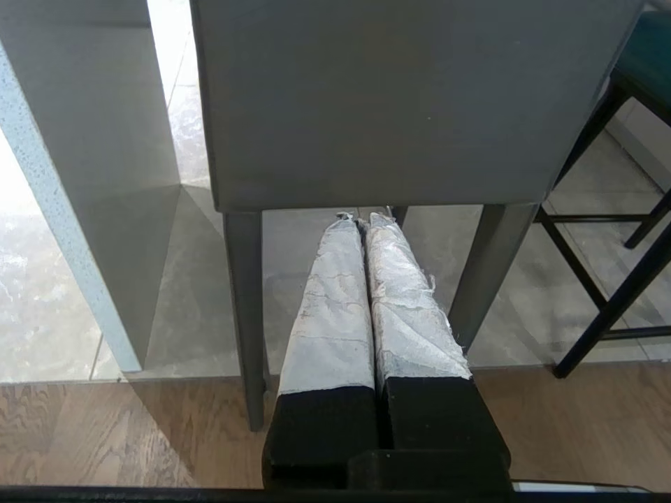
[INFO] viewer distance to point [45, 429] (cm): 78.1
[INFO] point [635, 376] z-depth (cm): 98.6
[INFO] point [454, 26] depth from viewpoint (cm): 36.5
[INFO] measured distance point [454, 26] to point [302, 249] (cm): 81.1
